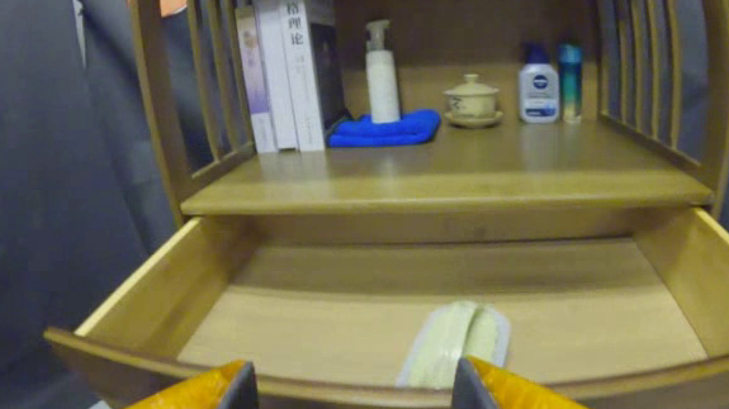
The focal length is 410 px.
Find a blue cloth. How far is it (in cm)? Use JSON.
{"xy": [411, 128], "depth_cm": 52.9}
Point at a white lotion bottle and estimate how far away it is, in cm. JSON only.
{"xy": [378, 56], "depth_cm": 55.6}
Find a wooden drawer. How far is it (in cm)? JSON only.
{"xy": [659, 331], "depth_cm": 27.6}
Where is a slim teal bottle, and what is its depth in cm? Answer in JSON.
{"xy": [569, 50], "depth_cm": 51.0}
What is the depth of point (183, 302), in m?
0.349
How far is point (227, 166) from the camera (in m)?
0.482
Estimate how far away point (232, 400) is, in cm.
11.0
